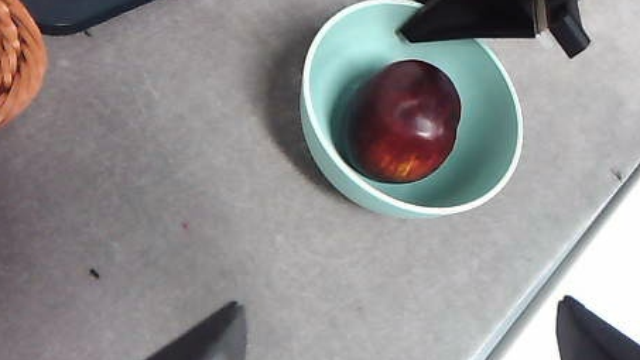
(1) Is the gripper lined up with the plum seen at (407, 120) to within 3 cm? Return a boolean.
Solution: True
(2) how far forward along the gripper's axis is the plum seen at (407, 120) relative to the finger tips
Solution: About 19.7 cm
